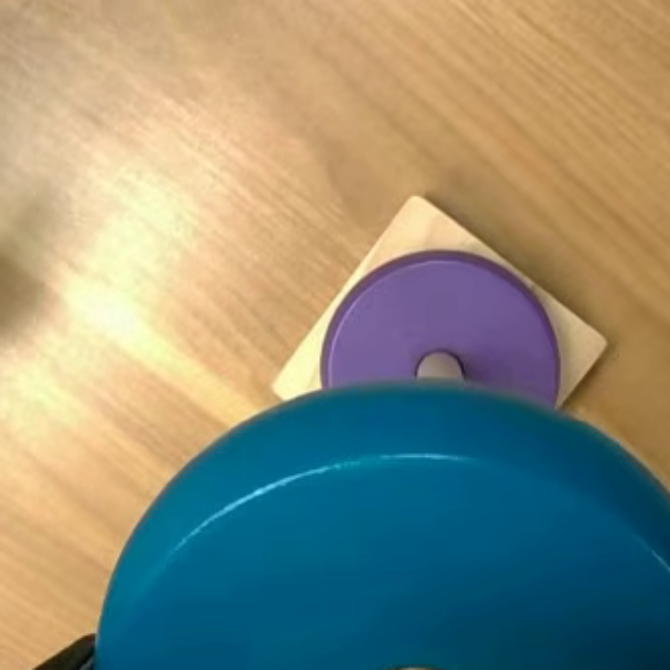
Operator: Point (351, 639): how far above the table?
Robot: 0.222m
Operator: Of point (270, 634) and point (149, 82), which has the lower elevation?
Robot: point (149, 82)
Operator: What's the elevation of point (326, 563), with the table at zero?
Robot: 0.223m
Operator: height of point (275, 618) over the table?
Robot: 0.222m
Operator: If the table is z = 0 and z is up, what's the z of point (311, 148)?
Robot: 0.000m
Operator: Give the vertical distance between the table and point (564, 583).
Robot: 0.223m
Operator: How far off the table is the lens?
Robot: 0.286m
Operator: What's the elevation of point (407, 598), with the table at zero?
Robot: 0.223m
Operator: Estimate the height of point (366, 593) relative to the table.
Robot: 0.223m
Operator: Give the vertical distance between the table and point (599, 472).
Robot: 0.220m
